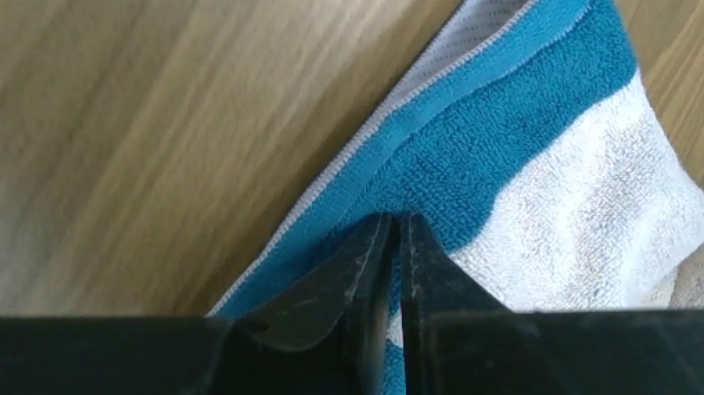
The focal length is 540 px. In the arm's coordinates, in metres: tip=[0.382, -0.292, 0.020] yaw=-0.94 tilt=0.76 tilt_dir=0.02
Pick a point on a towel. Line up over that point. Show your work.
Towel: pixel (517, 136)
Going straight down, the gripper lands at: (386, 214)
Offset right in the image ≈ 0.035 m
Offset up in the image ≈ 0.021 m
Image right, in the arm's axes = (cos(yaw), sin(yaw)) = (cos(-0.94), sin(-0.94)) = (0.590, -0.808)
Image up, in the arm's axes = (-sin(yaw), cos(yaw)) = (0.808, 0.590)
Move = offset right × image right + offset up × image up = 0.035 × (0.590, -0.808) + 0.021 × (0.808, 0.590) = (0.038, -0.016) m
Target = tip + move = (0.382, -0.292) + (0.038, -0.016) = (0.420, -0.308) m
Length of the move = √(0.038² + (-0.016)²) = 0.041 m
Lined up already (within 0.02 m)? 0.041 ≥ 0.02, so no
